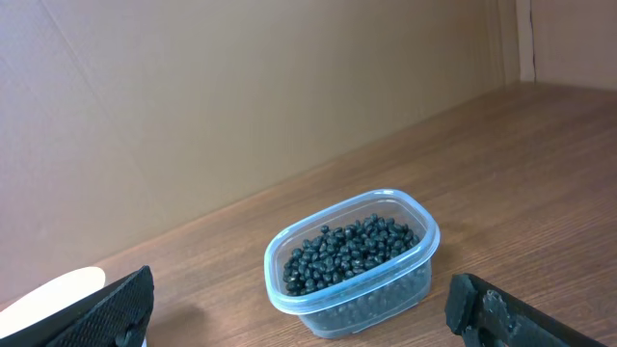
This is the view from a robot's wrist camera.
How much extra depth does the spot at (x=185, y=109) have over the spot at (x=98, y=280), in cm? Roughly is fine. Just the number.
21

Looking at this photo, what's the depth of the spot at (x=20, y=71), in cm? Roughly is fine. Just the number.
50

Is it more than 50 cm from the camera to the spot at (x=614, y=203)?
Nope.

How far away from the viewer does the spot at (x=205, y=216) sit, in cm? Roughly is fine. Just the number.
63

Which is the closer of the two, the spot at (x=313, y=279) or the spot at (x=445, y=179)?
spot at (x=313, y=279)

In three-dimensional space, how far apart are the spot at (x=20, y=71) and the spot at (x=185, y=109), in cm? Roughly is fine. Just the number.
26

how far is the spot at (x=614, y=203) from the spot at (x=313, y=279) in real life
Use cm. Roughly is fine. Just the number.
30

